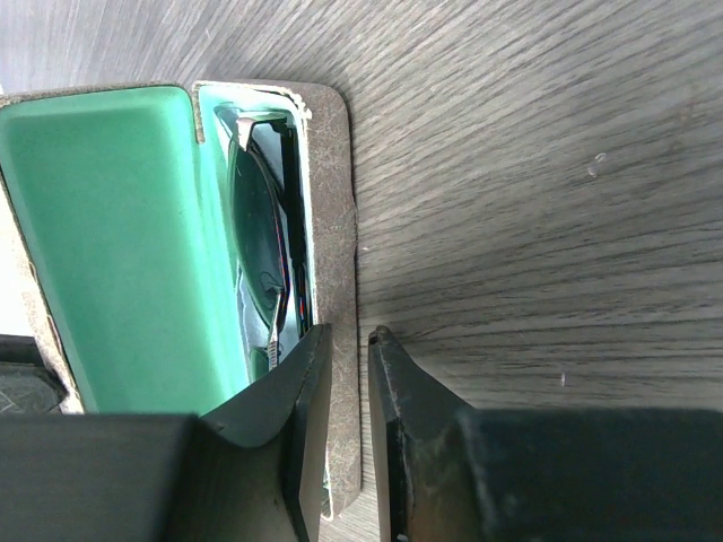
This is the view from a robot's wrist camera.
Operator: What's the distance to the spot at pixel column 97, row 334 from the camera position?
Robot: 15.7 centimeters.
Operator: How far does the spot at pixel column 229, row 98 lie from the point of view of this shot?
Robot: 13.9 centimeters.
Operator: Guess how far the spot at pixel column 693, row 201 is from the lens.
Robot: 7.7 centimeters.
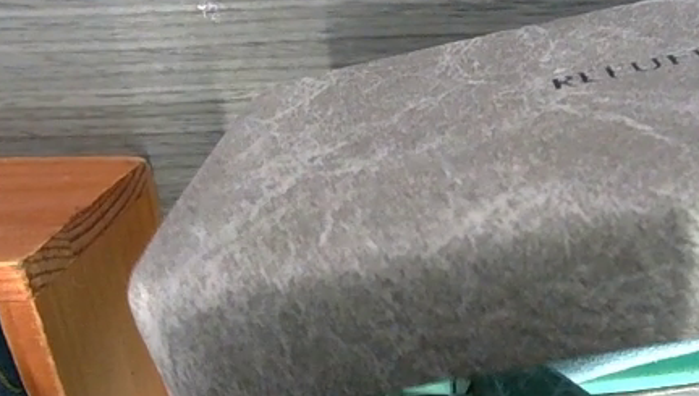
Operator: What's the distance to the spot at pixel column 508, row 380 from the camera position?
Robot: 9.1 centimeters.
Operator: How far does the spot at pixel column 146, row 105 lie from the point of view of this shot?
Robot: 15.1 centimeters.
Operator: Guess how far the spot at pixel column 214, row 180 is from the lens.
Robot: 10.1 centimeters.
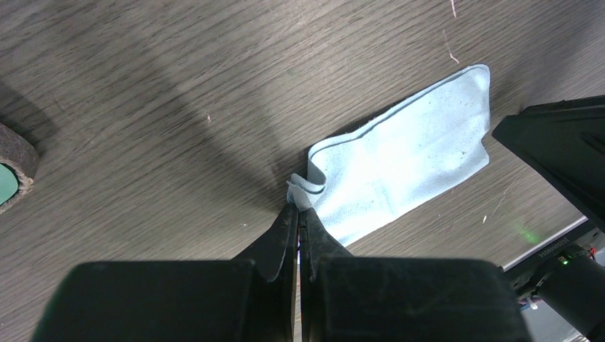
Operator: What's the distance to the spot at pixel column 388, row 247 from the camera position?
Robot: 20.3 centimeters.
Operator: How far does the spot at pixel column 581, row 301 lie from the point of view of this shot?
Robot: 28.1 centimeters.
Operator: Guess how far the spot at pixel column 124, row 56 is from the lens.
Robot: 9.1 centimeters.
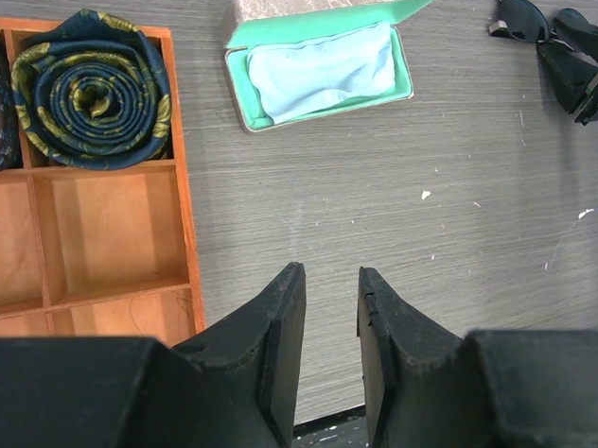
Operator: What's the distance to the spot at pixel column 529, row 180 from the camera position?
Robot: 43.4 centimeters.
Operator: How far does the spot at pixel column 536, row 43 lie from the point of view of this shot?
Robot: 42.6 centimeters.
Operator: Guess how far the spot at pixel column 38, row 25 is from the lens.
Robot: 25.3 centimeters.
